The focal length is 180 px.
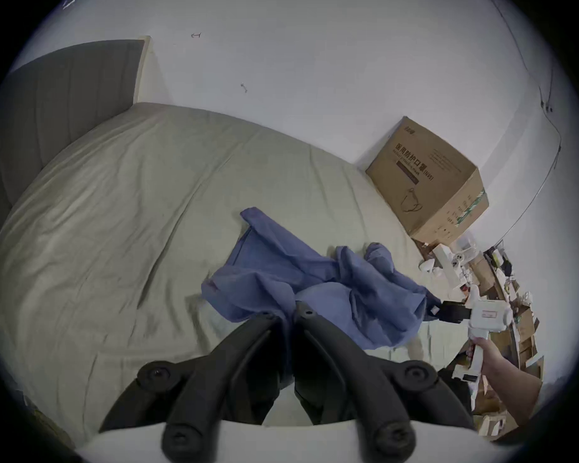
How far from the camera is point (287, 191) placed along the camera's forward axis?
0.503 m

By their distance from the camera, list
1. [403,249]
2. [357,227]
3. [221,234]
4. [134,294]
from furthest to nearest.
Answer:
1. [403,249]
2. [357,227]
3. [221,234]
4. [134,294]

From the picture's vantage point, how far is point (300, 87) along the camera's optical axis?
709 millimetres

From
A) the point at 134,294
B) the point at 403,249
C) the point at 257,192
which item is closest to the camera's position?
the point at 134,294

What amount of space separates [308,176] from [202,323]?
57.1cm

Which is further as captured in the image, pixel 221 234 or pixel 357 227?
pixel 357 227

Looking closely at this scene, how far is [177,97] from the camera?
62.7cm

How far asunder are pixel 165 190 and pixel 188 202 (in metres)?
0.064

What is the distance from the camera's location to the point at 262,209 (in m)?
0.409

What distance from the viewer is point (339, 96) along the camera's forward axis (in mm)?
755

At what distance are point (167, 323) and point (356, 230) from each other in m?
0.531

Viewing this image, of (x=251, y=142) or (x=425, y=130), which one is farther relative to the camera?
(x=425, y=130)

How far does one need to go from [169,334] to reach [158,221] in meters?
0.194

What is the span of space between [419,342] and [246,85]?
3.982ft

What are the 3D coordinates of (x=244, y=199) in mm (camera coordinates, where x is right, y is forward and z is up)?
(-105, 403, 73)

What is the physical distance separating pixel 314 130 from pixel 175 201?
0.871 metres

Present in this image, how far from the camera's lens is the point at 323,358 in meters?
0.062

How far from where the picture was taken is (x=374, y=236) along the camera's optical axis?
57.3cm

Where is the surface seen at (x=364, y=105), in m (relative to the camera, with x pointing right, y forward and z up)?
(0.431, 0.798, 0.712)

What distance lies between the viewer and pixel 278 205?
0.446 metres

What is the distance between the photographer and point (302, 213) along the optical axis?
468 millimetres

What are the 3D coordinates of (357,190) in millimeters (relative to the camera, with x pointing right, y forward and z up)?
(315, 782, 192)

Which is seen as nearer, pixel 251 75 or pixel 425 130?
pixel 251 75
